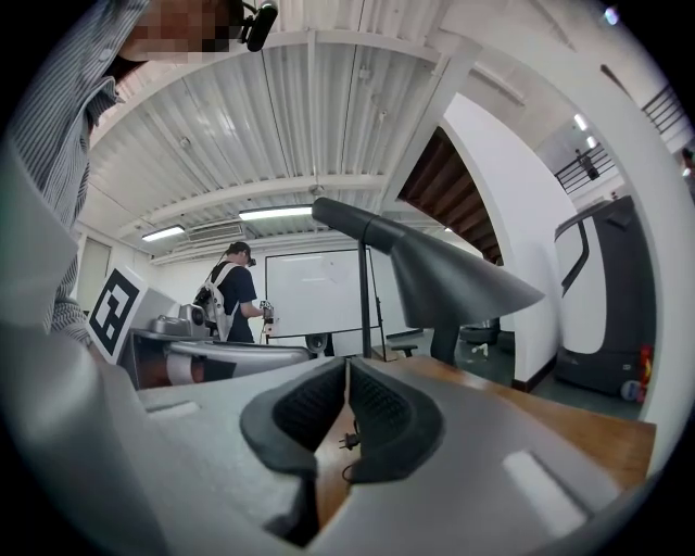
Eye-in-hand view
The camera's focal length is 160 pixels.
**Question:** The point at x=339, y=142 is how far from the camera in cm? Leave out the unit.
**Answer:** 162.1

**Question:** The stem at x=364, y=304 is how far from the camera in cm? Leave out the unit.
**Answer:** 21.1

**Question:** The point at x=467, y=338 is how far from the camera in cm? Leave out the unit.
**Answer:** 199.2

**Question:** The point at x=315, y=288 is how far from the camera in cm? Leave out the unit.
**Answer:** 171.8

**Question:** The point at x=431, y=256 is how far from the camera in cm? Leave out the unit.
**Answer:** 14.5

